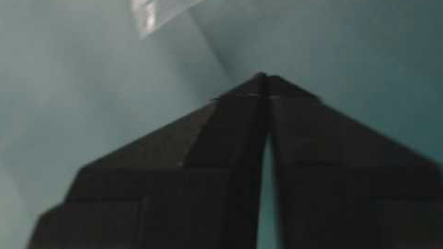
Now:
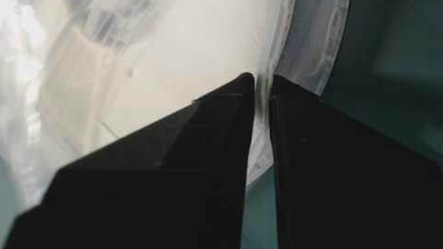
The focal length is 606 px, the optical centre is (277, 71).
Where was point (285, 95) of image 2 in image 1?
on the gripper
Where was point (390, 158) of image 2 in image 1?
on the gripper
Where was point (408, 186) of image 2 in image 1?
on the gripper
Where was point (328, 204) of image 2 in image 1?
on the gripper
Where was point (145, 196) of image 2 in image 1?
on the gripper
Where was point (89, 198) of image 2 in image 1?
on the gripper
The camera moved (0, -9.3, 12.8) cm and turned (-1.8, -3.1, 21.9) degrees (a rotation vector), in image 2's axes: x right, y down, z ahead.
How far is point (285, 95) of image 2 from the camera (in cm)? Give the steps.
Match in image 1: it moves with the camera, so can't triangulate
Depth by eye ≈ 13.1 cm
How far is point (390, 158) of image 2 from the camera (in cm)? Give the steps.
Match in image 1: it moves with the camera, so can't triangulate
Depth by eye ≈ 8.7 cm
